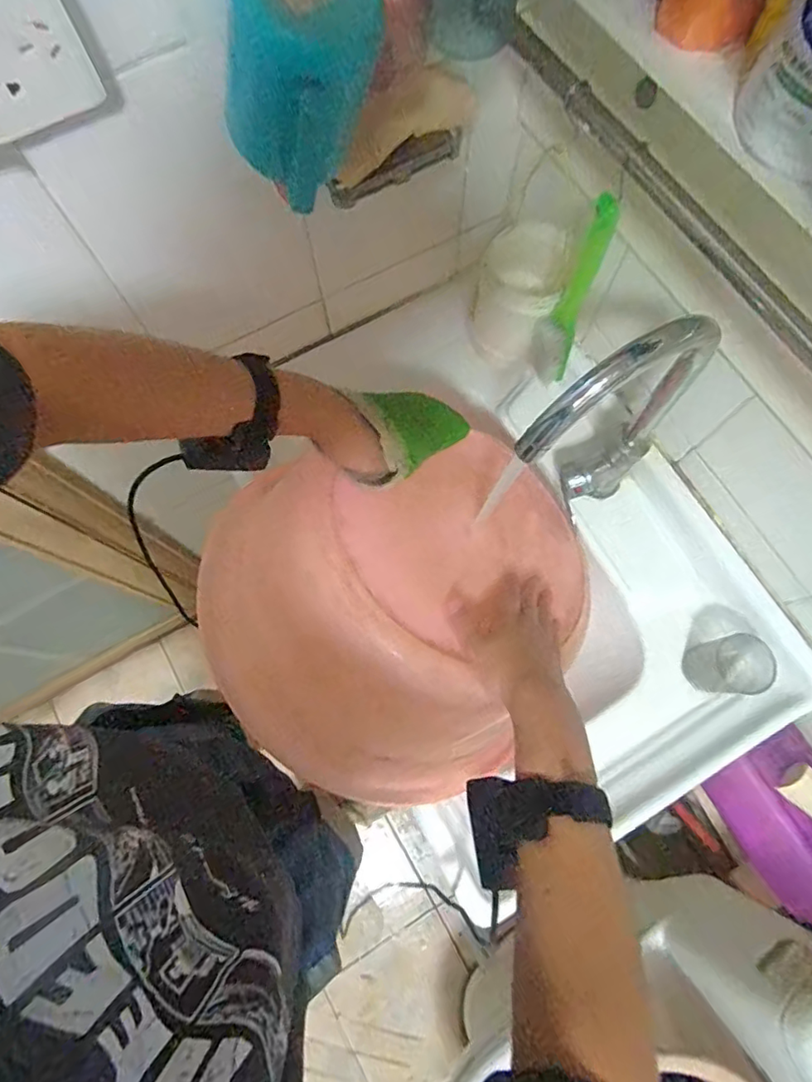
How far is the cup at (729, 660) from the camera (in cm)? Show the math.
Edge pixels: (681, 664), (777, 664)
Physical size ≈ 11.1 cm
Size in pixels = 777 - 681 = 96 px
Focal length ≈ 560 px
Depth = focal length · physical size / size in pixels = 560 · 11.1 / 96 = 64.8 cm
